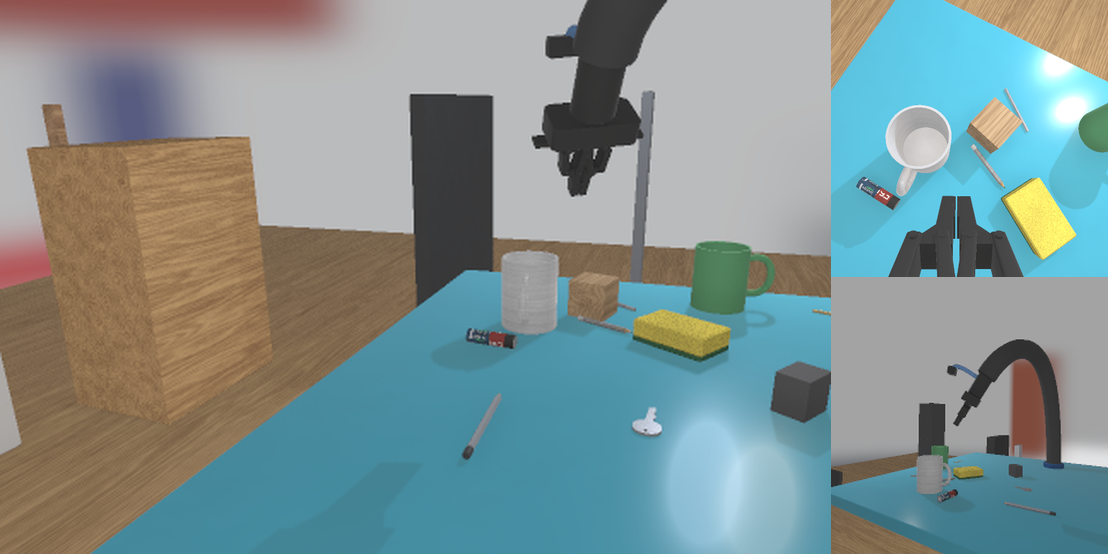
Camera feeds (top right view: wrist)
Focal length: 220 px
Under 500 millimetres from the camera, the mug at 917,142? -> yes
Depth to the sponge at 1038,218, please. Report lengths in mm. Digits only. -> 322
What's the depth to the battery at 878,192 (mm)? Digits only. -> 314
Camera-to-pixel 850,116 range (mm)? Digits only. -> 350
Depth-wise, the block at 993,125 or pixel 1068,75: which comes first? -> block at 993,125
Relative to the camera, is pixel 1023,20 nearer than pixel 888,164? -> no
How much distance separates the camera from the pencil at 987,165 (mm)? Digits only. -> 352
